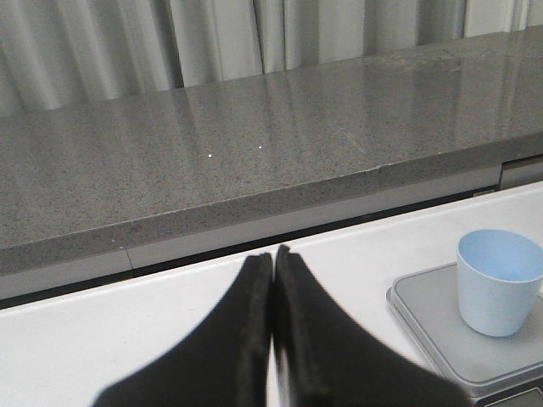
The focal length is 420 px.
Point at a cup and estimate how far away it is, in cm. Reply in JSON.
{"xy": [501, 263], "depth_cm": 40.9}
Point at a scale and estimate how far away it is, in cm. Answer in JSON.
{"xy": [498, 370], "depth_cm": 37.5}
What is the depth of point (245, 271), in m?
0.109
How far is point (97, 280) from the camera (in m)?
0.587
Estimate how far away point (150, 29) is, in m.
1.030
